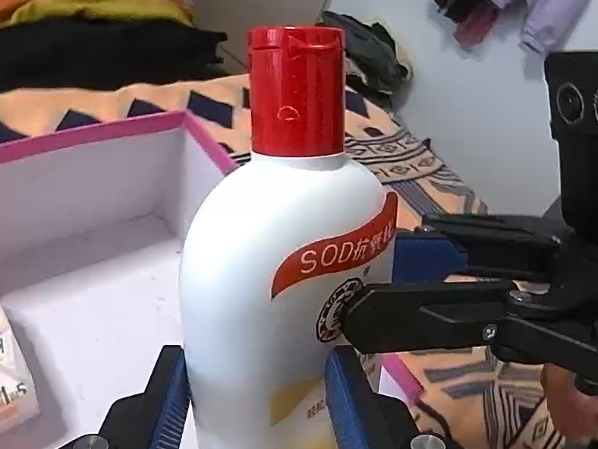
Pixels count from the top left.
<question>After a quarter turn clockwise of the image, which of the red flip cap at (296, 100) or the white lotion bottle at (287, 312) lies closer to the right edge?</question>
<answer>the red flip cap</answer>
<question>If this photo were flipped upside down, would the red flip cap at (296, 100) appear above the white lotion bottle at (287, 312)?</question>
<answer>no</answer>
